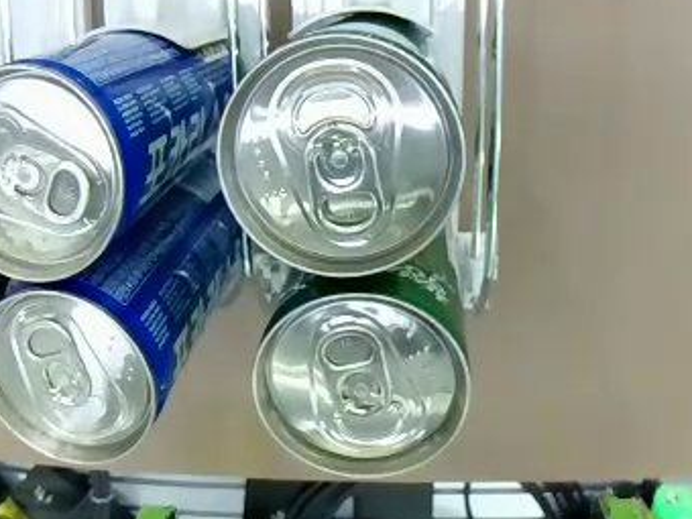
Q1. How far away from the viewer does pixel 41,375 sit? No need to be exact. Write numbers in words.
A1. Eighteen centimetres.

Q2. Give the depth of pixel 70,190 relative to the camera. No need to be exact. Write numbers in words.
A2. Sixteen centimetres.

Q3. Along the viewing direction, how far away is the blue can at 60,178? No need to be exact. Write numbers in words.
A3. Sixteen centimetres.

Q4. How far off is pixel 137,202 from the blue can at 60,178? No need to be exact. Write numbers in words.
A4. Two centimetres.

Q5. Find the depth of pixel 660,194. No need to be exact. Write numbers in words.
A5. Twenty-nine centimetres.

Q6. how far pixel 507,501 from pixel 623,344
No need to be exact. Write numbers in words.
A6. Twenty-six centimetres.

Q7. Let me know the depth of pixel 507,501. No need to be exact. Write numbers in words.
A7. Fifty-three centimetres.

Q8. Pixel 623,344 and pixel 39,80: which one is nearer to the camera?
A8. Pixel 39,80.

